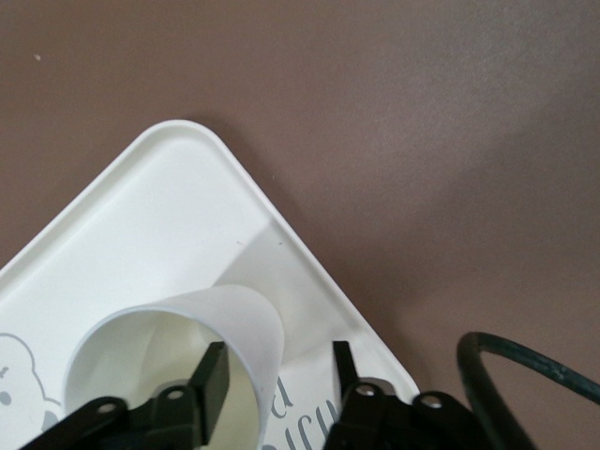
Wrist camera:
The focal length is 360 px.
How far from the camera would you say pixel (205, 127) is? A rough figure will do. Reply in plain English.
In camera coordinates, pixel (205, 127) has a depth of 196 mm.
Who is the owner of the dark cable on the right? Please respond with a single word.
Unknown
How far back from the lens is pixel (571, 277)? A rough figure will do. Reply in plain English.
Pixel (571, 277) sits 181 mm from the camera.
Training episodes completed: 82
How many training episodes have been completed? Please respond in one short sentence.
A total of 82 training episodes have been completed.
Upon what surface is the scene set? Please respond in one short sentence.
The scene is set on a plain brown surface.
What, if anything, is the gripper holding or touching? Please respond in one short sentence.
The gripper's jaws are positioned on either side of a white cup's wall, but they do not appear to be closed on it.
What is the direct line distance between pixel (112, 103) and the cup at (168, 347)? A rough figure will do. Reply in plain English.
The distance separating pixel (112, 103) and the cup at (168, 347) is roughly 144 mm.
